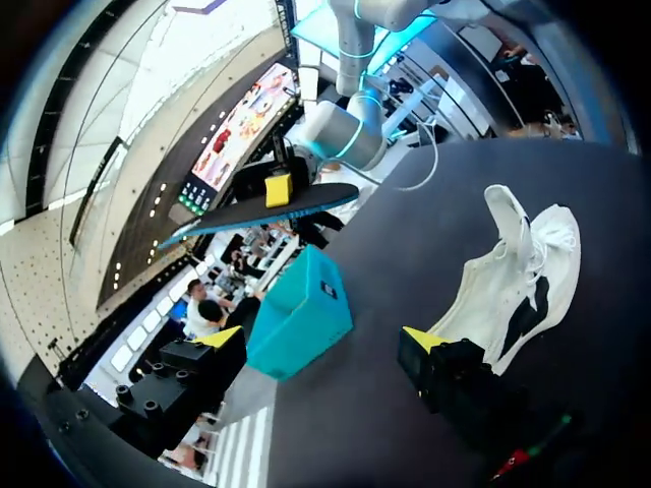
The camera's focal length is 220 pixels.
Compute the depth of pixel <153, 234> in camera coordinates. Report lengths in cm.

around 561.5 cm

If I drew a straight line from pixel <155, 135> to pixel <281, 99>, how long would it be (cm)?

around 376.4 cm

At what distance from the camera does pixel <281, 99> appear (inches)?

around 206.1 in

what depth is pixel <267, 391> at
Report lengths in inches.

around 84.9 in

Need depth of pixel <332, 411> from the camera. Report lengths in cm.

around 33.6 cm

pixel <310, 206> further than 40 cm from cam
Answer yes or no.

no

